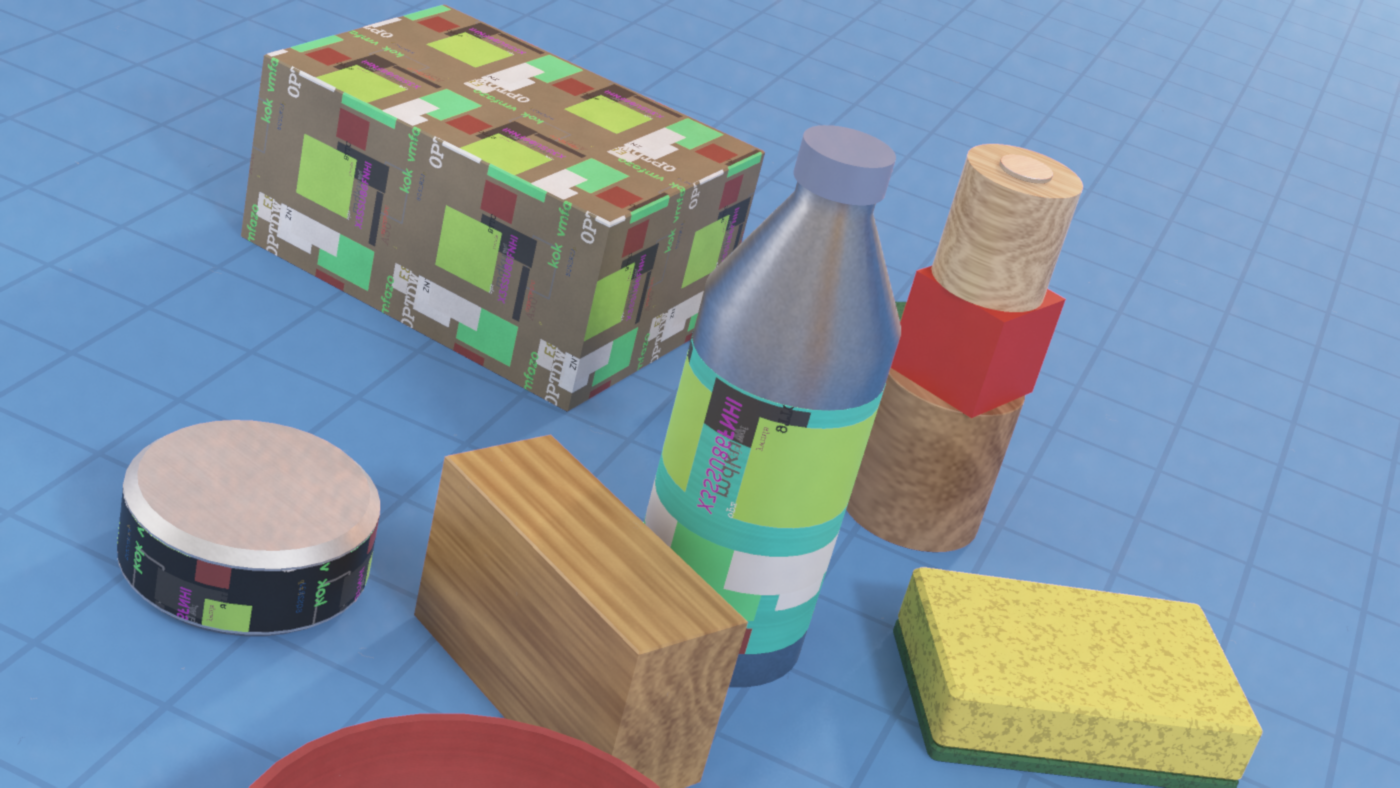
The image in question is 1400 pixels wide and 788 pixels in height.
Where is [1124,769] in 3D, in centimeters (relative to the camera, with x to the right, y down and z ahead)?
(14.7, 13.0, 70.3)

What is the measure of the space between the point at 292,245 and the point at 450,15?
0.140 metres

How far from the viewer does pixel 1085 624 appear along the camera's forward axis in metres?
0.731

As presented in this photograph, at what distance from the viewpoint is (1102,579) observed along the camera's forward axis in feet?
2.684

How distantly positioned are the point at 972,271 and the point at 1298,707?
208 millimetres

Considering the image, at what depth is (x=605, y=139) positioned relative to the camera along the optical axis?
860mm

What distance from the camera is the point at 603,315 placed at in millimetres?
823

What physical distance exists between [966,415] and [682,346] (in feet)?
0.573

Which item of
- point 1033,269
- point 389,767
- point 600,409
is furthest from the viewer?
point 600,409

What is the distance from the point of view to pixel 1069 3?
1493 mm

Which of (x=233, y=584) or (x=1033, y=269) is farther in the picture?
(x=1033, y=269)

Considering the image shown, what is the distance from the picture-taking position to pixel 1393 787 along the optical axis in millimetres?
741

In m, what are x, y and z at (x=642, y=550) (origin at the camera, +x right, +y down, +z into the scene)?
(-0.018, 0.050, 0.643)

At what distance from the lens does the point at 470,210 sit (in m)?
0.826

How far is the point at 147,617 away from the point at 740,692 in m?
0.201

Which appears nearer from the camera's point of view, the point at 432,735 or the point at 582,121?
the point at 432,735

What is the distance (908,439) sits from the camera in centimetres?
78.4

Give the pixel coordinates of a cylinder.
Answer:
(1005, 231)

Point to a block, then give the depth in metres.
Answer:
(576, 610), 0.619 metres
